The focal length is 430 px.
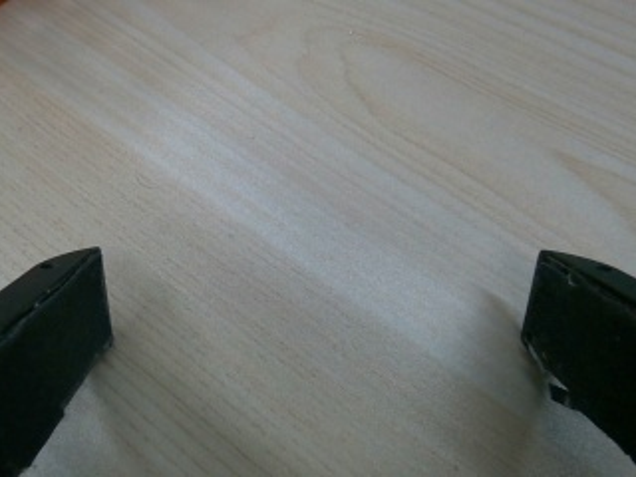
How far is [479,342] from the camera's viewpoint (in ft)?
0.337

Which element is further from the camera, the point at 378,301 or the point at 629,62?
the point at 629,62

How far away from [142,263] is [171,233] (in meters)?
0.010

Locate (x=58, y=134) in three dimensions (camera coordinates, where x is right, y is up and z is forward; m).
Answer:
(-0.074, 0.030, 0.117)

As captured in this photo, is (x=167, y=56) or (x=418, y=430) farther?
(x=167, y=56)

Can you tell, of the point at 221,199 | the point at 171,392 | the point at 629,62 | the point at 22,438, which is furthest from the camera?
the point at 629,62

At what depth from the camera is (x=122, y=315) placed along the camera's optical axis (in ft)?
0.319

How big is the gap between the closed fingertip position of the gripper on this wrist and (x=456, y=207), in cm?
4.1

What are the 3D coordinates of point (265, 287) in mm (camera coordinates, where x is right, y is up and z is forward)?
(-13, -12, 104)

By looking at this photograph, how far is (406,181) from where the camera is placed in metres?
0.120

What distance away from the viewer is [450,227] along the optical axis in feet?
0.377

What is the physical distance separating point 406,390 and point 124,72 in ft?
0.394

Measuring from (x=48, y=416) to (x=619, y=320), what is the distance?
0.290 ft

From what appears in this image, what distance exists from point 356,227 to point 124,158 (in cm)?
6.7

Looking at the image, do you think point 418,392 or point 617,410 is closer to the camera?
point 617,410

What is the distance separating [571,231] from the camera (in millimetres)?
118

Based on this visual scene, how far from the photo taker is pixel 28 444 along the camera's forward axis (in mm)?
59

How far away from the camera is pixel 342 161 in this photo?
0.121 meters

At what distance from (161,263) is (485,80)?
111mm

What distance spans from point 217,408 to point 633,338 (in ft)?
0.245

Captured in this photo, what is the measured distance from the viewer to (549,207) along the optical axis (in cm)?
12.0

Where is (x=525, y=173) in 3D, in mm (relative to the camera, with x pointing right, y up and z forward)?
(57, 18, 124)

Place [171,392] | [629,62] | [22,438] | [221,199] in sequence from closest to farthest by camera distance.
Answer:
1. [22,438]
2. [171,392]
3. [221,199]
4. [629,62]

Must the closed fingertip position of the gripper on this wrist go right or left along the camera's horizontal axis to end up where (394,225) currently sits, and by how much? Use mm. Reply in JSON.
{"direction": "right", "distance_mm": 21}

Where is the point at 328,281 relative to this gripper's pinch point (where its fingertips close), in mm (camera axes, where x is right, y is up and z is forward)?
(4, -4, -7)

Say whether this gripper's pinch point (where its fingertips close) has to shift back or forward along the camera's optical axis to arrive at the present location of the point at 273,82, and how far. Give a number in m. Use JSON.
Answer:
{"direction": "forward", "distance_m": 0.018}

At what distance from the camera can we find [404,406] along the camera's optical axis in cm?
9.5
